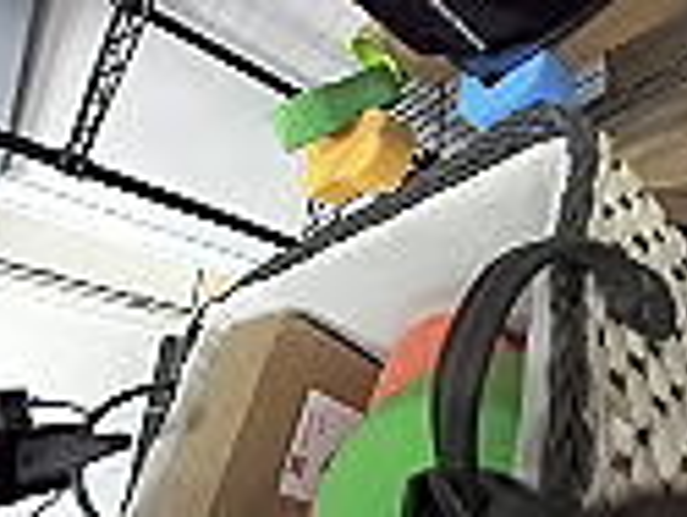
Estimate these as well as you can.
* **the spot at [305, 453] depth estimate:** 0.38 m
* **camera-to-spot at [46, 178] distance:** 1.10 m
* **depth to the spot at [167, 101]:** 0.89 m
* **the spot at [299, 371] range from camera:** 0.39 m
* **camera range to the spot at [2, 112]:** 0.91 m
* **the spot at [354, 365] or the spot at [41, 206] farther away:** The spot at [41, 206]
